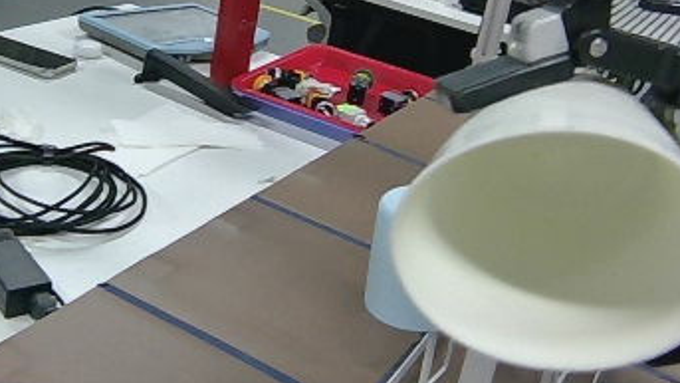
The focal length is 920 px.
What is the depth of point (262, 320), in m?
0.758
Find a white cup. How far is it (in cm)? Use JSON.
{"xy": [562, 239], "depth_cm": 26.7}
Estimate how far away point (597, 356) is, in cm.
24.7
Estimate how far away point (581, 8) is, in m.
0.298
